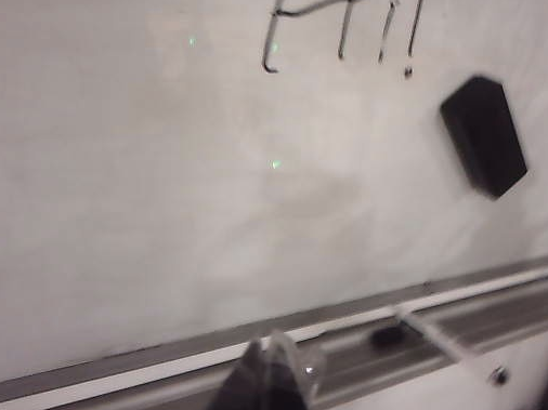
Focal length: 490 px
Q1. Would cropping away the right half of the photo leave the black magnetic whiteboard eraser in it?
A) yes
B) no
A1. B) no

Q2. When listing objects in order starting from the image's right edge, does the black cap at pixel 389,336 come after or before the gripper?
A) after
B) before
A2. B) before

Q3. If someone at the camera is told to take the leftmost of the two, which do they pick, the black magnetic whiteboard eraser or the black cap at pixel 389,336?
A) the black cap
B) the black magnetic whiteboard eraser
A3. A) the black cap

